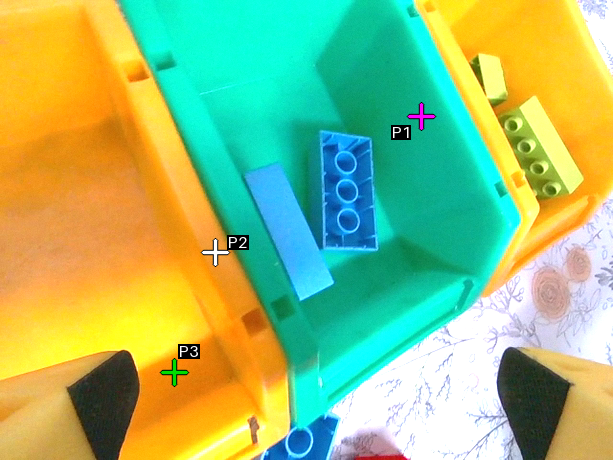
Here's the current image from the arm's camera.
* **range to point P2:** 11.8 cm
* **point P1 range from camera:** 17.7 cm
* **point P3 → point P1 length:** 16.9 cm
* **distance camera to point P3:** 17.5 cm
